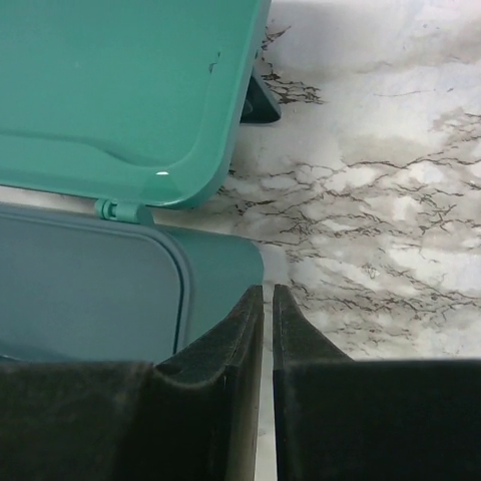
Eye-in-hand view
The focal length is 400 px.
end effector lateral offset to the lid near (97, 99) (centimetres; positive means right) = -9
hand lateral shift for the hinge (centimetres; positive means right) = -5
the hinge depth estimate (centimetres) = 15
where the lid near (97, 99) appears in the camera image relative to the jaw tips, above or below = above
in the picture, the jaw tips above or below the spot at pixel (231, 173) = below
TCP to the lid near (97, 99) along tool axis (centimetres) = 10
